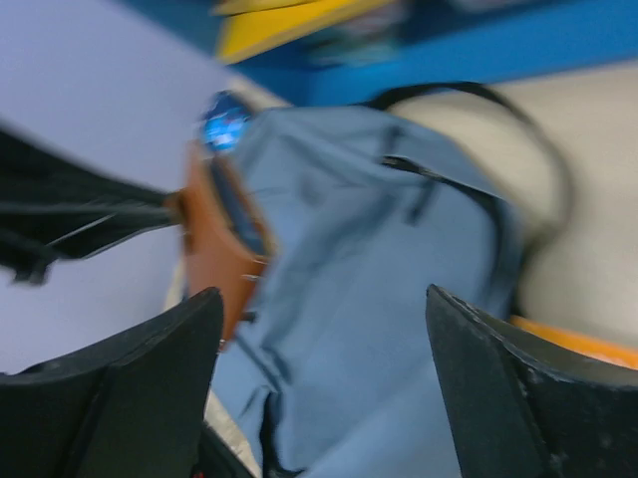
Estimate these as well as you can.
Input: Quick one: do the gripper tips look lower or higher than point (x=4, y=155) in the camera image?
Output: lower
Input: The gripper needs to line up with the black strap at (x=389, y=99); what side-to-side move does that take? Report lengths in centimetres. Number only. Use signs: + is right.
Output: 6.8
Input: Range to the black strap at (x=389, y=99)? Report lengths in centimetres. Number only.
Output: 41.9
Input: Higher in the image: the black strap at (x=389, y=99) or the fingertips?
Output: the black strap at (x=389, y=99)
